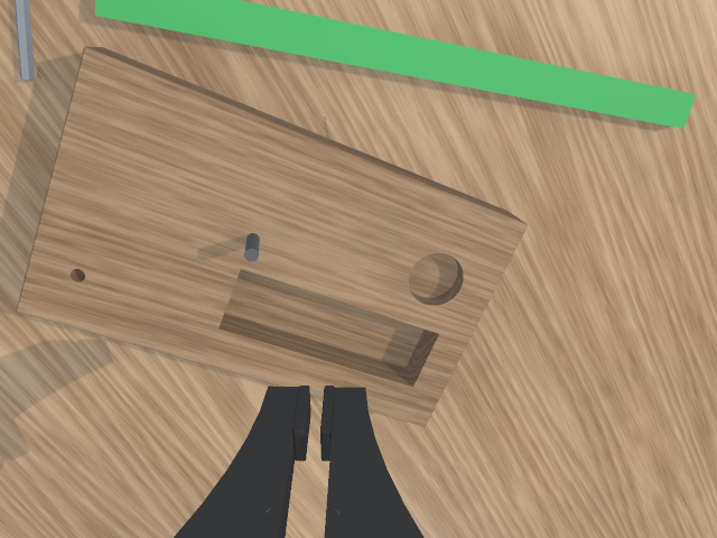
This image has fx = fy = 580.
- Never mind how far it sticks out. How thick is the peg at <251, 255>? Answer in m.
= 0.004
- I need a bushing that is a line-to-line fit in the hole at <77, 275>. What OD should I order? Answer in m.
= 0.004
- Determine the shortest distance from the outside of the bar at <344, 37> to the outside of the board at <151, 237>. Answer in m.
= 0.008
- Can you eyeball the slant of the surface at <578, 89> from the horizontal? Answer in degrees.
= 0
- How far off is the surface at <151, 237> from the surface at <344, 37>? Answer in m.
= 0.083
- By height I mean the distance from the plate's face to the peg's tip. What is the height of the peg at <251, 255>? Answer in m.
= 0.015
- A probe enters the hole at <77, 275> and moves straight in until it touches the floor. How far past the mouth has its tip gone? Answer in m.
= 0.008
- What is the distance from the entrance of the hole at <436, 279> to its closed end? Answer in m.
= 0.007
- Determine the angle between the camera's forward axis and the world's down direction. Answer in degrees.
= 22
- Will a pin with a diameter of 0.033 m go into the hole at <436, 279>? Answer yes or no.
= no
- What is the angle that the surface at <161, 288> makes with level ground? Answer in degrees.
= 0
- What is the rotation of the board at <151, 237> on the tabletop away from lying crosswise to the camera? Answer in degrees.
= 23
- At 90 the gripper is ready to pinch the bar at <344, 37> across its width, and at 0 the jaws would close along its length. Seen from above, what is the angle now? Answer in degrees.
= 10
